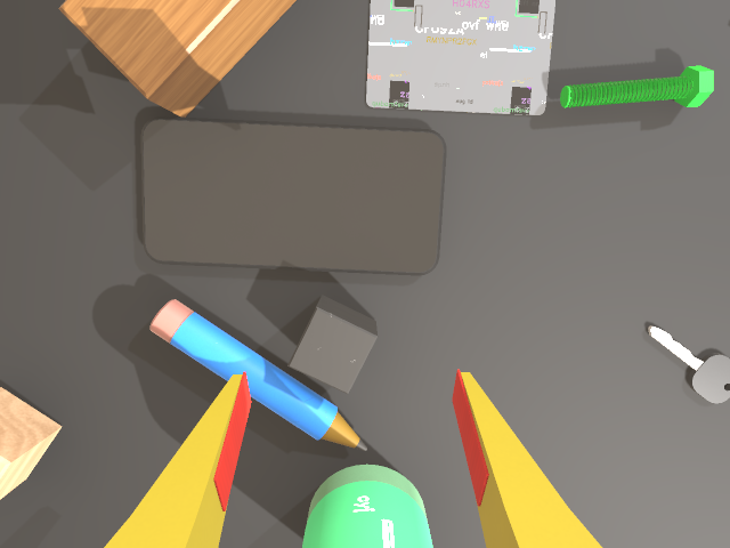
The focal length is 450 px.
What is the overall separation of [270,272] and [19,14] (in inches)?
6.54

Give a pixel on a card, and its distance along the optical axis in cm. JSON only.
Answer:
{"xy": [460, 55], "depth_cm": 21.1}

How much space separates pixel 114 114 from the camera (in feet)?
0.704

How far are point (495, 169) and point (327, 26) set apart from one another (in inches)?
4.11

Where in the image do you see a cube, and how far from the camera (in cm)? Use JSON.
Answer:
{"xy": [334, 345], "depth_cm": 19.9}

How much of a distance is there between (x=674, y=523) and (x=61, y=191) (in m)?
0.366

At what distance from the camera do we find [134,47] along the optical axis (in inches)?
6.82

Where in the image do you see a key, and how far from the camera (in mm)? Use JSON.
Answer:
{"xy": [703, 371], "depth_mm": 230}

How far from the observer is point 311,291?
0.744 ft

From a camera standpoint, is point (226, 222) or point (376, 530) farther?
point (226, 222)

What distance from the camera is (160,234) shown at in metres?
0.214

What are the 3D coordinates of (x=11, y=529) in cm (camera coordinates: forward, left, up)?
(24.4, 19.3, -13.9)

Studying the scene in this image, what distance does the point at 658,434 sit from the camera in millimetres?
238

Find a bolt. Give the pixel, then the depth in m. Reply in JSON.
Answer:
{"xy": [647, 90], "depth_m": 0.203}

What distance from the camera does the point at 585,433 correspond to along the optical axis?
0.238m

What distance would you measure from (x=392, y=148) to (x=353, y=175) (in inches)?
0.88

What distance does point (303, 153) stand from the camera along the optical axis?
8.25 inches

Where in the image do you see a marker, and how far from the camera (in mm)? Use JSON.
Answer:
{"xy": [259, 373], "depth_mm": 215}

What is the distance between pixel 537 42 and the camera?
21.0 cm

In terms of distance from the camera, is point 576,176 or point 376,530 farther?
point 576,176

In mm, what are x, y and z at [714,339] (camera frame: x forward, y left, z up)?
(231, -181, -34)
